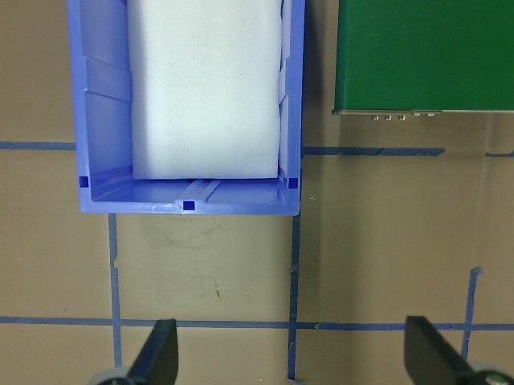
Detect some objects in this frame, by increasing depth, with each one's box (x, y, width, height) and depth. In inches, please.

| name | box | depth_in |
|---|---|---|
| blue plastic bin | [68, 0, 237, 215] | 13.8 |
| green box | [334, 0, 180, 115] | 14.8 |
| white foam sheet | [128, 0, 154, 179] | 16.5 |

